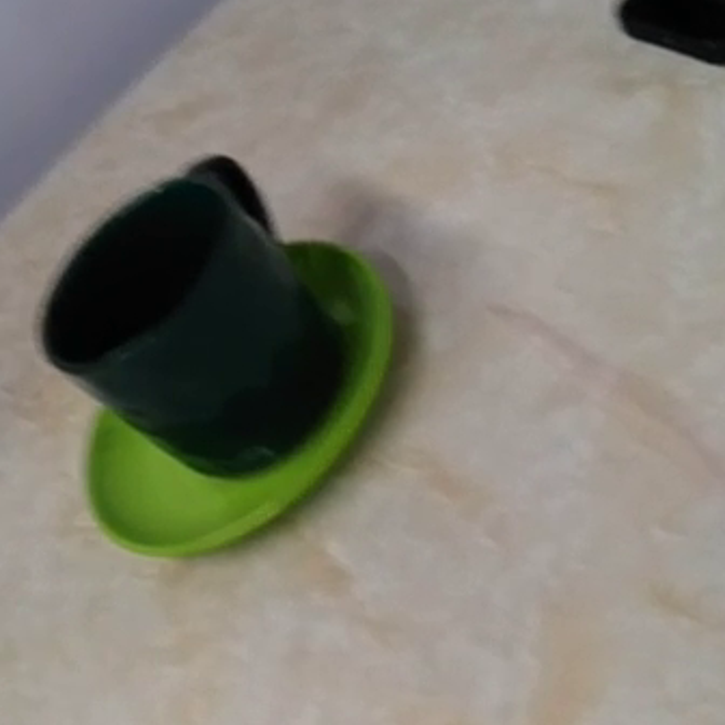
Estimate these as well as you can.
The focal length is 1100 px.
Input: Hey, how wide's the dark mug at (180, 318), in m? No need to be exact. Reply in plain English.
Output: Edge to edge, the dark mug at (180, 318) spans 0.08 m.
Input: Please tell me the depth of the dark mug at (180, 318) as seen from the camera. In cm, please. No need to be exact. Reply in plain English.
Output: The dark mug at (180, 318) is at a depth of 35 cm.
